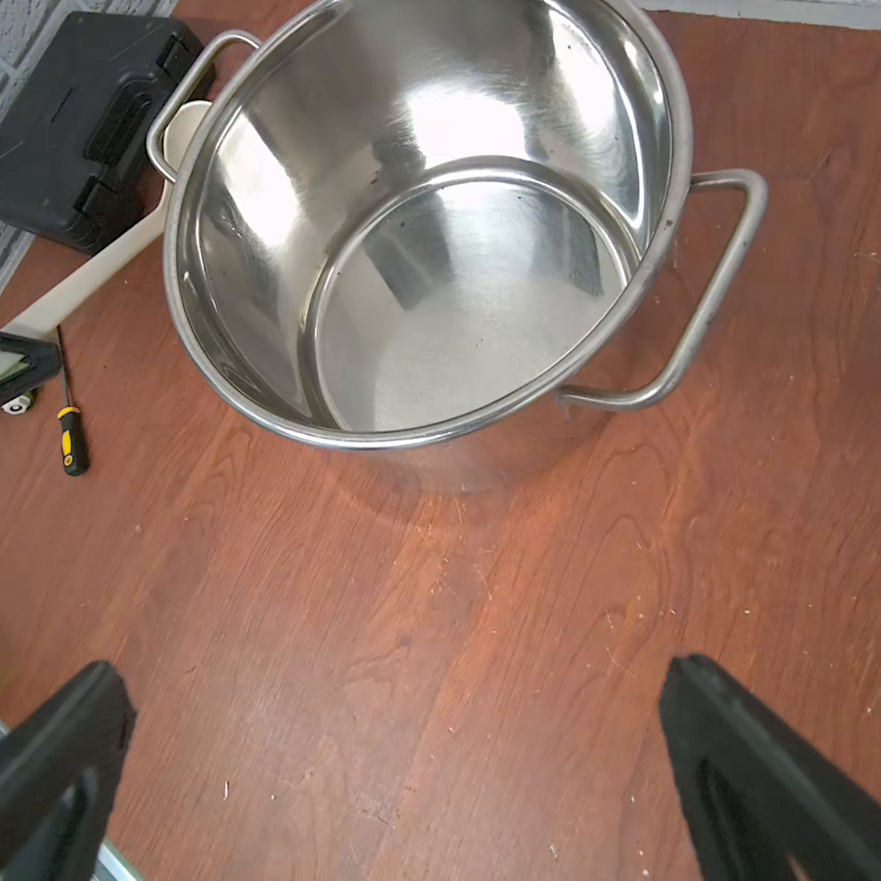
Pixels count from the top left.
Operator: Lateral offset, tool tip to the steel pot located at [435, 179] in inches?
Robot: My estimate is 0.9 in right.
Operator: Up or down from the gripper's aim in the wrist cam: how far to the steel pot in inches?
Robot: You need 0.9 in up.
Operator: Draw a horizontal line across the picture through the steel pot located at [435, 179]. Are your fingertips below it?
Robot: Yes.
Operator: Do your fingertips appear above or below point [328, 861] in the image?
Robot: In the image, the fingertips are above point [328, 861].
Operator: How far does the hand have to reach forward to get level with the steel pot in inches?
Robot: The steel pot: 15.2 in.
